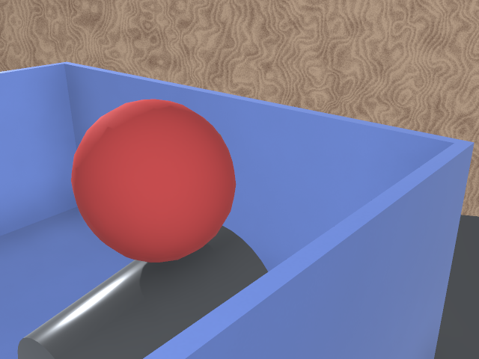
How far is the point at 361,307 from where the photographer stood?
0.494ft

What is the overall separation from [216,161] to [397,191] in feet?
0.21

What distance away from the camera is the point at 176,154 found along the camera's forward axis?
17.2 centimetres

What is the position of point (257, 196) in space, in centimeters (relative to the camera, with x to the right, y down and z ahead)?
(1.0, 1.0, 28.1)

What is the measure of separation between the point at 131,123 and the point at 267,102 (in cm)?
10.2

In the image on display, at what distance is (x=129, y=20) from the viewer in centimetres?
71.5

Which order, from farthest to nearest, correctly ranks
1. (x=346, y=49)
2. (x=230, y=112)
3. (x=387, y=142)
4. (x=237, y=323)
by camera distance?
(x=346, y=49) → (x=230, y=112) → (x=387, y=142) → (x=237, y=323)

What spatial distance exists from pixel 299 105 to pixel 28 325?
0.51 meters

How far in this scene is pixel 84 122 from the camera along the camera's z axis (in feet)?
1.24

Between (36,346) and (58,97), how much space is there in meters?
0.24

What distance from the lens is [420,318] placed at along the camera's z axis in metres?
0.20

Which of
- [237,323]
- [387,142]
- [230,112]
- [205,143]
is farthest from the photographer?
[230,112]

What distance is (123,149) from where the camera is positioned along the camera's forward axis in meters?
0.17

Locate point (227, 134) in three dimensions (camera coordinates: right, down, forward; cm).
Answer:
(-0.7, -2.6, 28.2)

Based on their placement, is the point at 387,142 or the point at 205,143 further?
the point at 387,142

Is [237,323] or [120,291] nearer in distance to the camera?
[237,323]

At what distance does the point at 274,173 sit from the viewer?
0.876 feet

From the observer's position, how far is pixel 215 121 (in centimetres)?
28.5

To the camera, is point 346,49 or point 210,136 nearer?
point 210,136

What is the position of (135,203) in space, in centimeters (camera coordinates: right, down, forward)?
(-3.5, 0.8, 17.0)

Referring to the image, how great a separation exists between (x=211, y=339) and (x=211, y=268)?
11.2 centimetres

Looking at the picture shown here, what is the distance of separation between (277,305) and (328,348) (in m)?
0.04

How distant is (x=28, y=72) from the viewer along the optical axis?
35.5 cm
